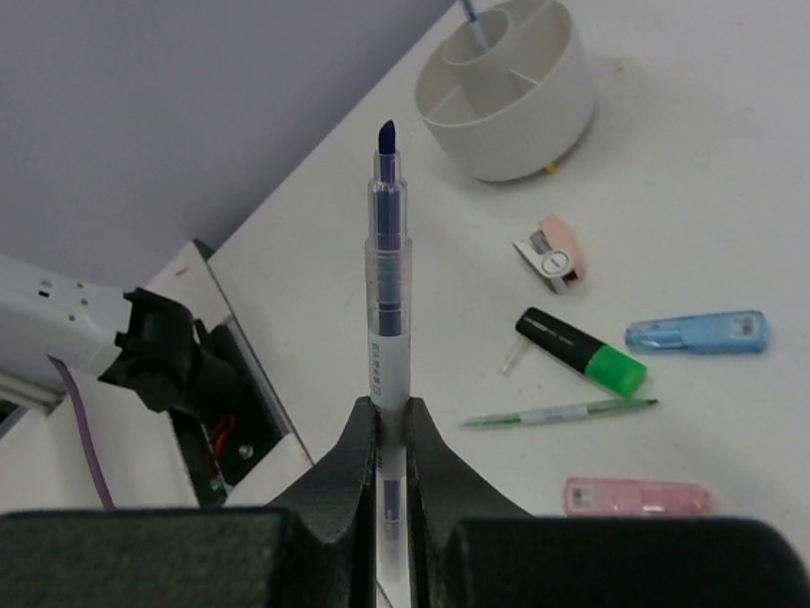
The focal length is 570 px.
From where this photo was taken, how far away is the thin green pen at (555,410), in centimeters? 40.4 centimeters
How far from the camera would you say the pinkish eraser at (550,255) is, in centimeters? 43.8 centimeters
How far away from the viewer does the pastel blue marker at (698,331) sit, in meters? 0.366 meters
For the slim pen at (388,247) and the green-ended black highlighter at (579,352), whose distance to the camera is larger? the green-ended black highlighter
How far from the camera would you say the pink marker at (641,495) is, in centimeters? 34.3 centimeters
